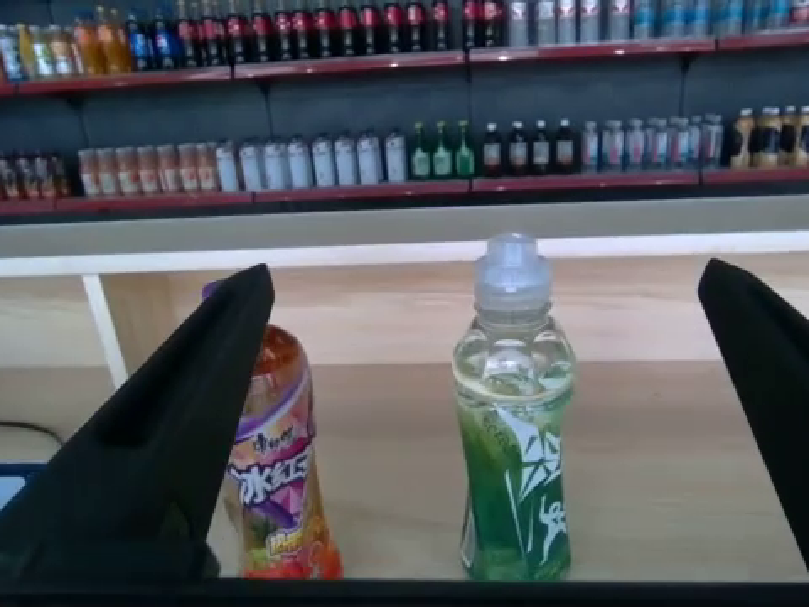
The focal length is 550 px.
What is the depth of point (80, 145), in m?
2.061
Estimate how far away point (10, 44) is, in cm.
175.0
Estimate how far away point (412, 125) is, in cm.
191.9
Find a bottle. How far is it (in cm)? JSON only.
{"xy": [513, 359], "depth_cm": 26.0}
